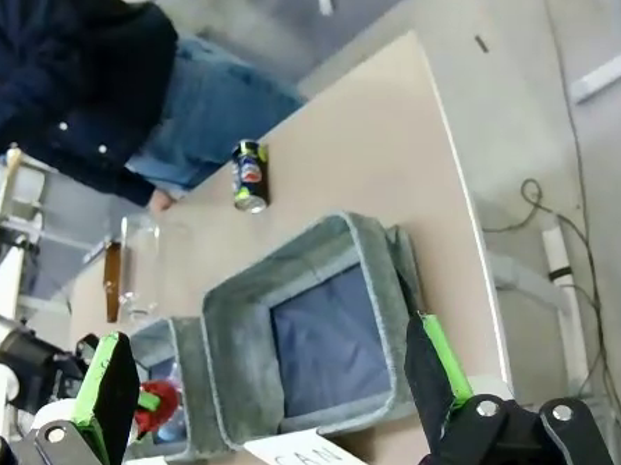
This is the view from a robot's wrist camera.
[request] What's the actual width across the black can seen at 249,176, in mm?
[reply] About 54 mm
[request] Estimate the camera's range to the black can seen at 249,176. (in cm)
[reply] About 80.9 cm
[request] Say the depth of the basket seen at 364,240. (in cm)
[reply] About 51.0 cm
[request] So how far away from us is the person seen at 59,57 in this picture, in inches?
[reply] About 28.4 in
